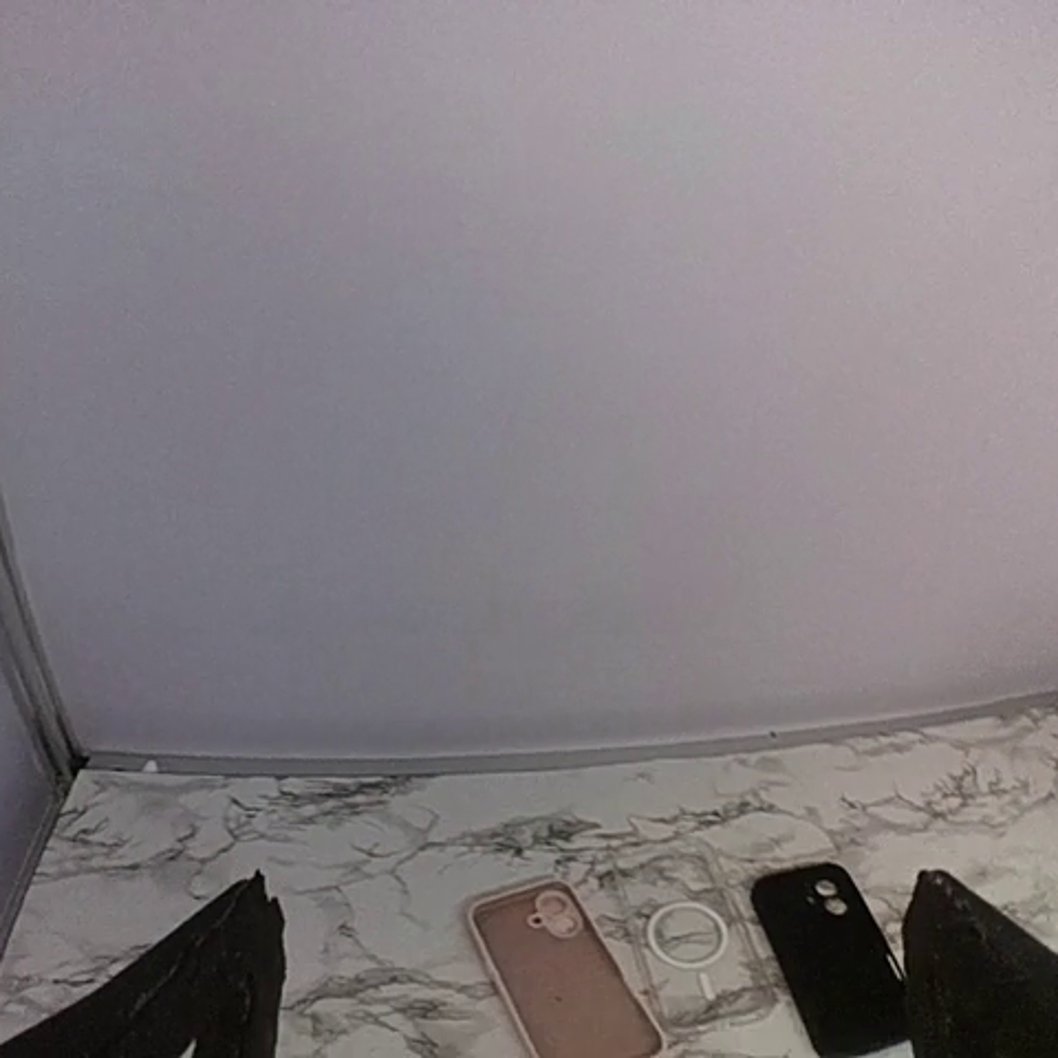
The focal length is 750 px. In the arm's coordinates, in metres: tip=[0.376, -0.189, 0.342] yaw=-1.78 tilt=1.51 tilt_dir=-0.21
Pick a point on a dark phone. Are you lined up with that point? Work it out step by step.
Dark phone: at (823, 931)
Going straight down, the gripper lands: below the picture
Error right in the picture ≈ 0.181 m
Error up in the picture ≈ 0.210 m
Picture right, in the arm's axes = (cos(yaw), sin(yaw)) = (cos(-1.78), sin(-1.78)) = (-0.208, -0.978)
Picture up, in the arm's axes = (-sin(yaw), cos(yaw)) = (0.978, -0.208)
Move = error right × picture right + error up × picture up = 0.181 × (-0.208, -0.978) + 0.210 × (0.978, -0.208) = (0.168, -0.221) m
New position = tip + move = (0.376, -0.189) + (0.168, -0.221) = (0.544, -0.410) m
Length of the move = √(0.168² + (-0.221)²) = 0.278 m
Lined up (within 0.02 m)? 0.278 ≥ 0.02, so no
